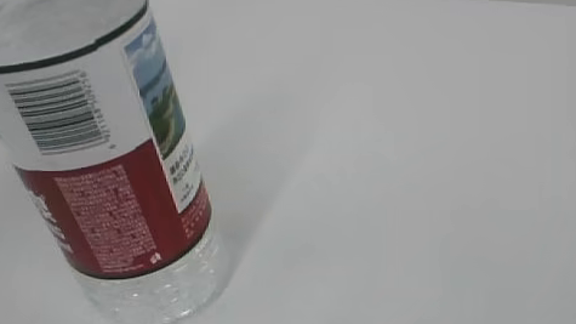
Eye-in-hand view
1. Not the length, the width: how wide is the red-and-white label?
Something like 5.6 cm.
2. How much distance separates the camera from the bottle?
Around 16.6 cm.
